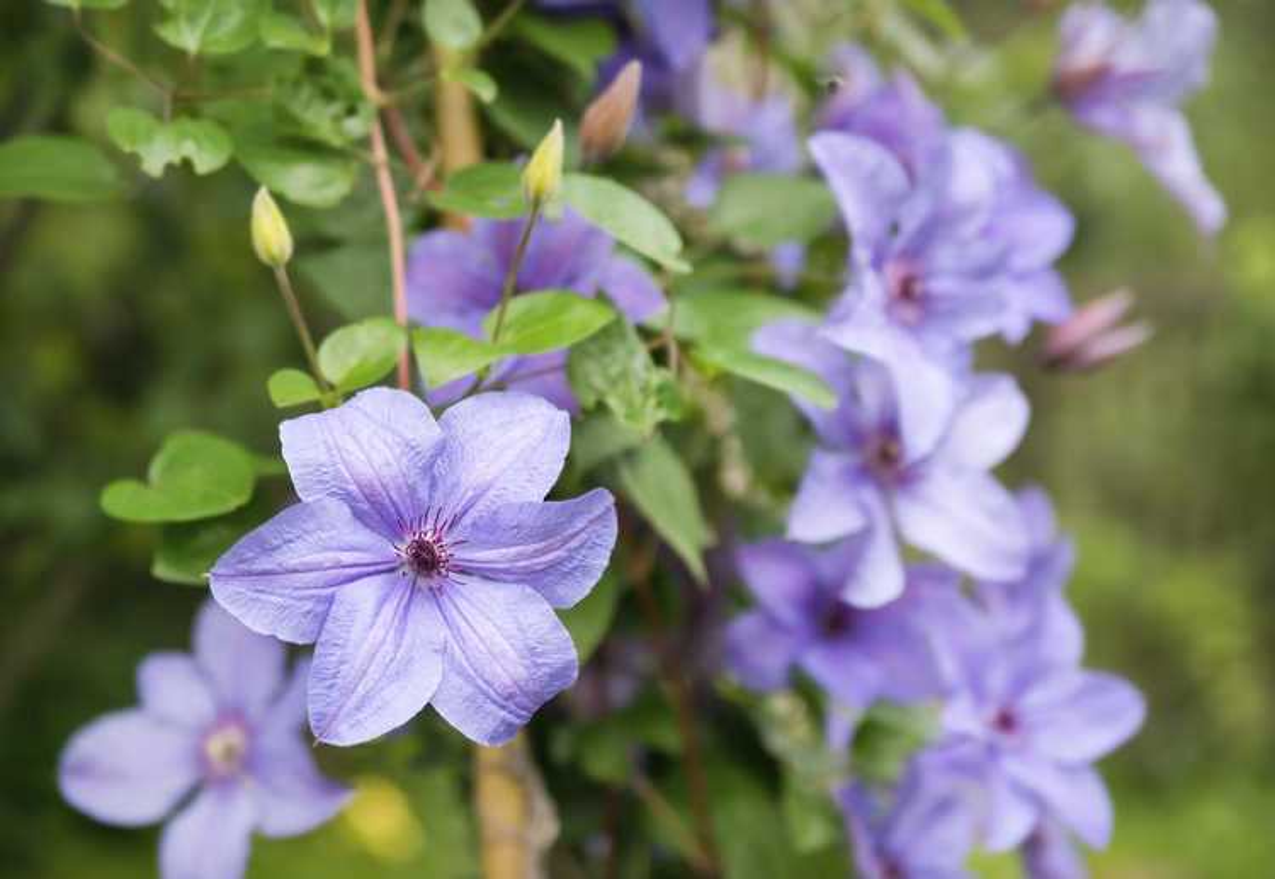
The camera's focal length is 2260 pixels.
Operator: I'd like to know the width of the purple clematis flower at pixel [425, 561]. I need it in cm. Reply in plain English.
Robot: Side to side, the width of the purple clematis flower at pixel [425, 561] is about 9.1 centimeters.
Operator: The pointed bud tip at pixel [611, 114] or the purple clematis flower at pixel [425, 561], which one's closer? Reply in plain English.
Robot: Checking the purple clematis flower at pixel [425, 561] against the pointed bud tip at pixel [611, 114], the one with less depth is the purple clematis flower.
Operator: What's the camera's distance to the small green leaflet at pixel [186, 482] (cm)? Reply in plain English.
Robot: From the lens, the small green leaflet at pixel [186, 482] is about 60.9 centimeters away.
Operator: How long is the pointed bud tip at pixel [611, 114] in reality (cm)? Reply in plain English.
Robot: Based on the photo, the length of the pointed bud tip at pixel [611, 114] is estimated at 3.2 centimeters.
Operator: Which is farther away in this picture, the unopened flower bud at pixel [1095, 334] or the purple petal at pixel [298, 568]? Reply in plain English.
Robot: As for the unopened flower bud at pixel [1095, 334] and the purple petal at pixel [298, 568], the farther away is the unopened flower bud.
